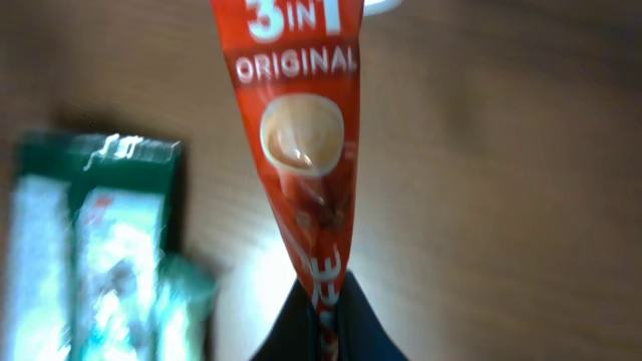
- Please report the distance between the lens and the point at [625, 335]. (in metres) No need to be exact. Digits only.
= 0.23
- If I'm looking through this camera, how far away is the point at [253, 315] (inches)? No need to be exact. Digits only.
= 11
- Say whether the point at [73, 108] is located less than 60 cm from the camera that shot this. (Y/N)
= Y.
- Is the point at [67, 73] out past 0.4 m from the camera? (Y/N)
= N.
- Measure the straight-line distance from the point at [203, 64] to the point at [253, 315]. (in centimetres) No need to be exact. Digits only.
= 22
